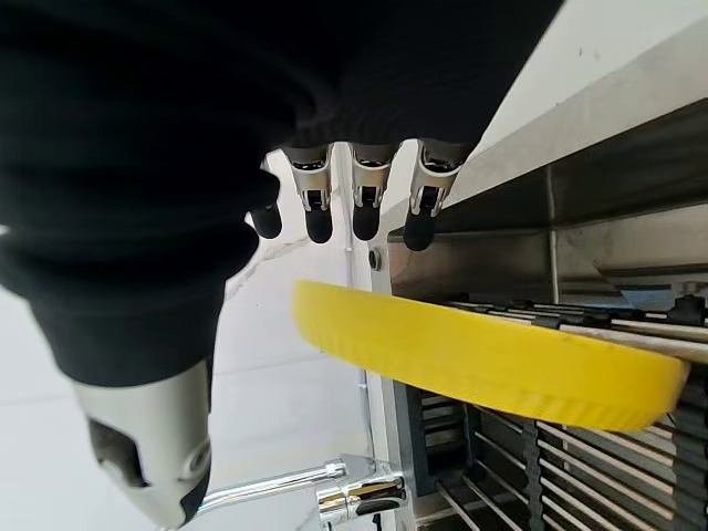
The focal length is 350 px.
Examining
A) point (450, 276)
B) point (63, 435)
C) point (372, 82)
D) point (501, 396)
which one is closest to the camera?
point (372, 82)

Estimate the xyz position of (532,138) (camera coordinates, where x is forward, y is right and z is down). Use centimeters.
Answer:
(21.1, 11.8, -8.6)

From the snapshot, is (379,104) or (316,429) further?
(316,429)

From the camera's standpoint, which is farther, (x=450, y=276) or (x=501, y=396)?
(x=450, y=276)

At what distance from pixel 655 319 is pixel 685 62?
0.337ft

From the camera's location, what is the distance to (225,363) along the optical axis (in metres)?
0.522

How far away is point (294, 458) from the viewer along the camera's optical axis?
0.548 metres

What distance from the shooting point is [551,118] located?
196 millimetres

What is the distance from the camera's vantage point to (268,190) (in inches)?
2.54

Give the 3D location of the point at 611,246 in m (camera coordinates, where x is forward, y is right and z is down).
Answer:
(0.284, 0.223, -0.030)

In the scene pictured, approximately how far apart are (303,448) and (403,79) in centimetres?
57.1

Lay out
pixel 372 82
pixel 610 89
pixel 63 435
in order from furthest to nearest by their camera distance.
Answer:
pixel 63 435
pixel 610 89
pixel 372 82

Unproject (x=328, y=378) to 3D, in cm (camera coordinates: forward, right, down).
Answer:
(54.7, -1.4, 15.1)

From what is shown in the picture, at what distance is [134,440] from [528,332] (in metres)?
0.112

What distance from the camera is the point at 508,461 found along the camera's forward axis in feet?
1.180

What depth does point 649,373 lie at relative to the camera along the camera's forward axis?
0.116 metres

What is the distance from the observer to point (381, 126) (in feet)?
0.284

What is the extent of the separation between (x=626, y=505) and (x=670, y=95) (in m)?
0.248

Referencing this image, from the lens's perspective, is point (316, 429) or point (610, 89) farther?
point (316, 429)

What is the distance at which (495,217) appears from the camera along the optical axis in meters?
0.327

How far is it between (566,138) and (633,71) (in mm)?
41

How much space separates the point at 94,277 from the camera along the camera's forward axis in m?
0.043

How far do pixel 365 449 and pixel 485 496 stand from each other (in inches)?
9.17
